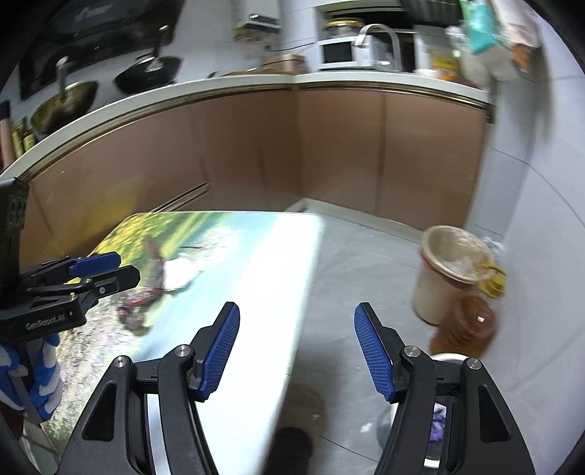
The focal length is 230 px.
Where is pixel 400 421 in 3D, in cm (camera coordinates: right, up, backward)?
(2.9, -4.8, -4.3)

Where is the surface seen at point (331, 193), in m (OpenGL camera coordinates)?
(0.191, 0.300, -1.200)

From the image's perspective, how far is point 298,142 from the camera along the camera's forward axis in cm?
110.9

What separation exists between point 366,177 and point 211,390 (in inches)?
43.08

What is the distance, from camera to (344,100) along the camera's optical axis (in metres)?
0.845

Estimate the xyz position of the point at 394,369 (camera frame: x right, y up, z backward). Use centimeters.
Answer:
(3.5, -4.3, -6.6)

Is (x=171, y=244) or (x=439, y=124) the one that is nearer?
(x=171, y=244)

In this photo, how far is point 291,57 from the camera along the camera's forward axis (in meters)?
1.102

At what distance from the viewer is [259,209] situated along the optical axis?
1052mm

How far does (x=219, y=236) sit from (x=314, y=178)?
91.2cm

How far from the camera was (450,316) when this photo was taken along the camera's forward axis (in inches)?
19.98

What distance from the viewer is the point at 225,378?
0.201m

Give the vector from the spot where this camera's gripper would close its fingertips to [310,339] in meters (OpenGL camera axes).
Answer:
(0.045, -0.266, -0.582)

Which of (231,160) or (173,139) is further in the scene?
(231,160)

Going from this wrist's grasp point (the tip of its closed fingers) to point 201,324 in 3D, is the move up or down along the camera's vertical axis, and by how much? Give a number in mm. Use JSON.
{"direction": "down", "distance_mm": 59}

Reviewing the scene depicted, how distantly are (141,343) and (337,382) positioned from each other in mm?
553

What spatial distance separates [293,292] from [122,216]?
1.950 feet

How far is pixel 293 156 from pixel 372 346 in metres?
1.161

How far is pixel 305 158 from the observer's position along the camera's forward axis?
1.156 metres

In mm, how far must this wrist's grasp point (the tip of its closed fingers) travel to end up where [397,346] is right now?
65

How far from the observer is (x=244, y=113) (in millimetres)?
767

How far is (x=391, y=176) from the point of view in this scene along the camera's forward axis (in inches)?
36.79

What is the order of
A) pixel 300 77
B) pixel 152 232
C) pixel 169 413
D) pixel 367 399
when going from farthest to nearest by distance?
pixel 300 77, pixel 367 399, pixel 152 232, pixel 169 413

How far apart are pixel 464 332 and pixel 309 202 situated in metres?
1.078

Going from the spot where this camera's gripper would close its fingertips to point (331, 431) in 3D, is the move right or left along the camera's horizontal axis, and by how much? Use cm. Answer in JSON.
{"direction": "right", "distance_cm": 9.5}

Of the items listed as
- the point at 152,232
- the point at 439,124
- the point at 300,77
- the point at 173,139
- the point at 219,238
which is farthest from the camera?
the point at 300,77

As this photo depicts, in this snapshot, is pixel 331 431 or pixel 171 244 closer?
pixel 171 244
